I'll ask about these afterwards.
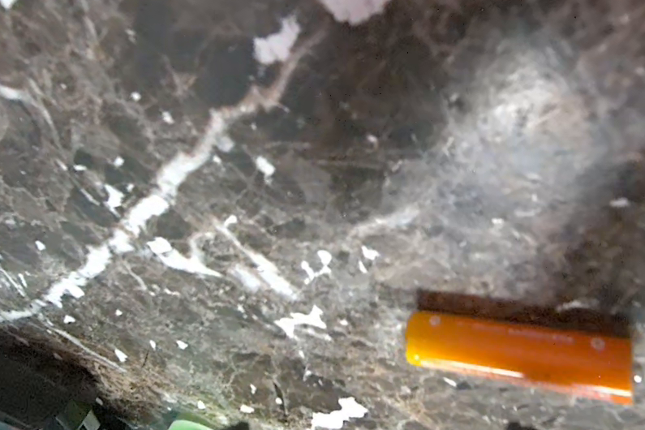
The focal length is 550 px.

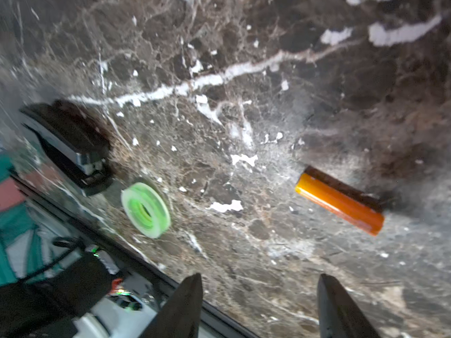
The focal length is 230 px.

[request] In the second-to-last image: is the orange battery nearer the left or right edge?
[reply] right
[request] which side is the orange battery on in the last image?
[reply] right
